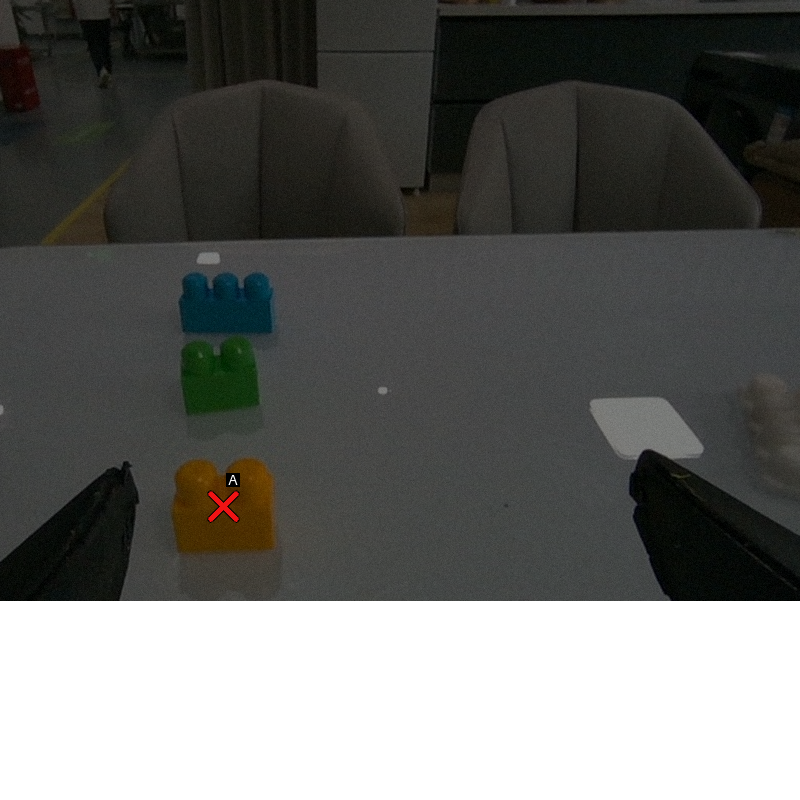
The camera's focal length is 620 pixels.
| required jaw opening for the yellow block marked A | 63 mm |
